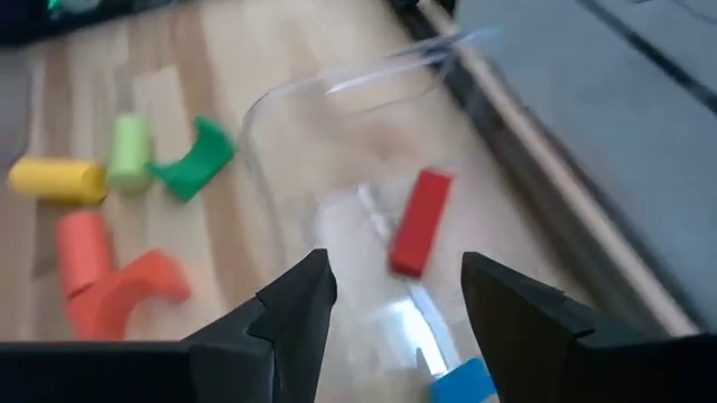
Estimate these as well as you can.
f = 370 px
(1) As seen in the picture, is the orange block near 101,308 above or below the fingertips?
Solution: below
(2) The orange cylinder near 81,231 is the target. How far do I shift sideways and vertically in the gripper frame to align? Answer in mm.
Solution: 213mm to the left; 52mm down
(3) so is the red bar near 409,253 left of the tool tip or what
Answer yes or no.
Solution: no
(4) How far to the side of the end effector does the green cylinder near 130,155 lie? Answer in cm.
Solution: 19.2cm to the left
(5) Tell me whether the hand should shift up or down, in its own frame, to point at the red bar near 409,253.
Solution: down
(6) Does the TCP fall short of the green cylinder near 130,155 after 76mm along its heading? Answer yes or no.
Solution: yes
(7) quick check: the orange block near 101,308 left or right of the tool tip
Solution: left
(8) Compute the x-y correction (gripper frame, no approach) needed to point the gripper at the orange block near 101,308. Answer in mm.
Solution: 174mm to the left; 83mm down
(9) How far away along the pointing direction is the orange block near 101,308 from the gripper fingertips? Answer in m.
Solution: 0.091m
